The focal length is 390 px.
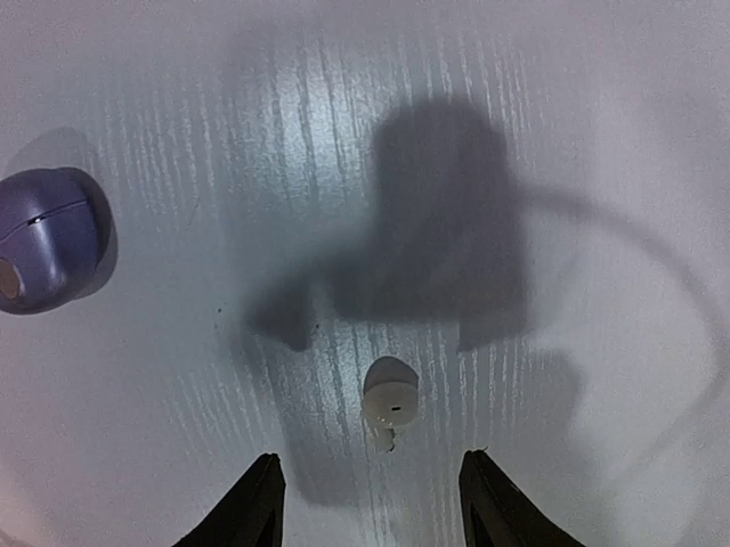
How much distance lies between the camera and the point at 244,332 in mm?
124

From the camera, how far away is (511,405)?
5.17 inches

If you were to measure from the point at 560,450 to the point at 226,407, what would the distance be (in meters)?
0.14

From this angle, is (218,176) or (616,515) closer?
(218,176)

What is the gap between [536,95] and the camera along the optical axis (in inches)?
3.96

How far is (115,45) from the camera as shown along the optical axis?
0.314ft

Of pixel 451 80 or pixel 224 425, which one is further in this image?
pixel 224 425

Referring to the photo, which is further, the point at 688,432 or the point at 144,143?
the point at 688,432

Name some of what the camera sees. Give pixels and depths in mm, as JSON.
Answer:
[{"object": "white earbud", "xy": [391, 400], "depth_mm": 122}]

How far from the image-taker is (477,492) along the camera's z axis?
7.7 cm

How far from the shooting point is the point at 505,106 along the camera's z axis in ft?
0.34

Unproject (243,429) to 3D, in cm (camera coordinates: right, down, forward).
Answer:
(-4.7, 6.0, 13.6)

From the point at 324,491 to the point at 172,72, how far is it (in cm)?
16.7

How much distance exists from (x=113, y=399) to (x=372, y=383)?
0.367 feet

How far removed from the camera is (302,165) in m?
0.11

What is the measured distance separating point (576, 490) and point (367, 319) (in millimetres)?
136

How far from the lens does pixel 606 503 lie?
15.2 centimetres

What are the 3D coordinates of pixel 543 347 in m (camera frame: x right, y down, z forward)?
(0.061, 0.026, 0.124)
